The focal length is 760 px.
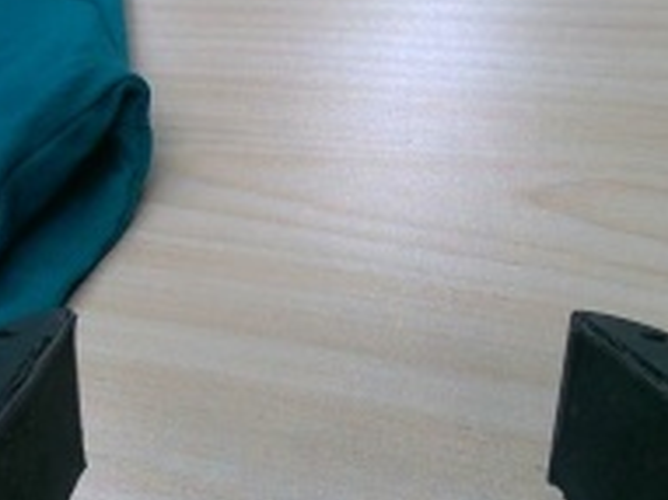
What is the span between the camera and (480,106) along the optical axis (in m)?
0.204

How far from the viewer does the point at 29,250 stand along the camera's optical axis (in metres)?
0.164

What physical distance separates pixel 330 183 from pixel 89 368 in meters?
0.072

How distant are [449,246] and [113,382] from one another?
0.076 metres

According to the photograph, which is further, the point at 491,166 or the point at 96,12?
the point at 96,12

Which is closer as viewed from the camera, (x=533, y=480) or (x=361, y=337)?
(x=533, y=480)

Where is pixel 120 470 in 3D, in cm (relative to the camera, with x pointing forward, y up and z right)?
(13.0, -3.9, -3.8)

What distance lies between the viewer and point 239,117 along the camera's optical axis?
0.206 meters

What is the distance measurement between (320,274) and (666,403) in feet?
0.304

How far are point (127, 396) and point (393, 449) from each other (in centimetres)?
5.1

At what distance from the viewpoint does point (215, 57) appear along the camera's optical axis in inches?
9.01

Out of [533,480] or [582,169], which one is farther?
[582,169]

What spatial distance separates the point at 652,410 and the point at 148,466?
0.085 metres

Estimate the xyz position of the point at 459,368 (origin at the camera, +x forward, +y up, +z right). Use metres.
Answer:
(0.144, -0.022, 0.023)

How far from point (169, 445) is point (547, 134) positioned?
0.119 meters

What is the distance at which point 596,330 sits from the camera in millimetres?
92

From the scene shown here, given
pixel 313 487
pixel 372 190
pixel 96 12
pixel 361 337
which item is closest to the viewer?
pixel 313 487

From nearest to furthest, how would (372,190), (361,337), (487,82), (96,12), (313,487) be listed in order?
(313,487)
(361,337)
(372,190)
(487,82)
(96,12)

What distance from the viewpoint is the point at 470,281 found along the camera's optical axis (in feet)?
0.524

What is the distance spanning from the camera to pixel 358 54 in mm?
225

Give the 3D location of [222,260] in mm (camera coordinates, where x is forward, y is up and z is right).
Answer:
(167, -2, -25)

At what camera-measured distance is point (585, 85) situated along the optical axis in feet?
0.682

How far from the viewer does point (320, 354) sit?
0.484 ft
